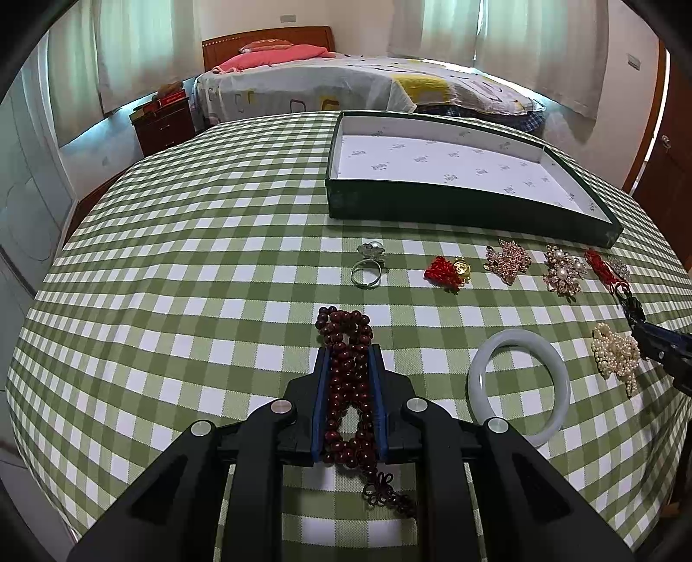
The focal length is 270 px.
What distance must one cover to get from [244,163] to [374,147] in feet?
0.520

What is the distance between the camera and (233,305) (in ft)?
0.496

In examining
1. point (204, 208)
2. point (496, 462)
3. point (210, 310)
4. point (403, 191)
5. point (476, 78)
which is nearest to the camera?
point (496, 462)

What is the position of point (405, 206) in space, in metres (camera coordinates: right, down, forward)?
(0.042, -0.062, 0.188)

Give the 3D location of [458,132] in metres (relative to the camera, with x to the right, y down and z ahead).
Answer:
(0.156, -0.224, 0.309)

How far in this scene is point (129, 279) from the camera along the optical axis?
6.50 inches

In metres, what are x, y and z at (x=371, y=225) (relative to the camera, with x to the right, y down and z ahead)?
(0.016, -0.048, 0.197)

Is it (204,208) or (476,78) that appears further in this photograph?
(476,78)

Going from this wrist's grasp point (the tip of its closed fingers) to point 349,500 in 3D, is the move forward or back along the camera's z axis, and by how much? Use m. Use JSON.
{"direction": "back", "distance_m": 0.043}

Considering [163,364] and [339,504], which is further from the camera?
[163,364]

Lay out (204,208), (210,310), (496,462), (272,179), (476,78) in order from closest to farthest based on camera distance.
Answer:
(496,462)
(210,310)
(204,208)
(272,179)
(476,78)

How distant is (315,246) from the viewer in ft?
0.599

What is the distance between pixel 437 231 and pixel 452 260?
3.1 cm

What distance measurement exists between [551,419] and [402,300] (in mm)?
115

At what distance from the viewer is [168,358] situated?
0.126 m

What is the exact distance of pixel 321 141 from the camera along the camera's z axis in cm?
31.1

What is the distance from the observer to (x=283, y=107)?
2.582ft

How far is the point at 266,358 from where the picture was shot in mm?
131

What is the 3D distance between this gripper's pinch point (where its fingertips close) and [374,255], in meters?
0.066

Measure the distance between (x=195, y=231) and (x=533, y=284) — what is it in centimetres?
27.5

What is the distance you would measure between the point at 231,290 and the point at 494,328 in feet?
0.542

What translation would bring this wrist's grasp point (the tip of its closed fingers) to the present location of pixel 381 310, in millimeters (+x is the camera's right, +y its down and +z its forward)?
(18, -23, 19)

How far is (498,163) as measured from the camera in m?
0.291

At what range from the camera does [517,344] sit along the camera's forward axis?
0.430 feet

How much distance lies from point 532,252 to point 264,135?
0.381 metres

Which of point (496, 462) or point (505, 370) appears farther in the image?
point (505, 370)

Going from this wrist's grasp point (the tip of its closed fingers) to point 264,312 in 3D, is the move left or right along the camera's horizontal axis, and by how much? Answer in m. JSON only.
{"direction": "left", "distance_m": 0.050}
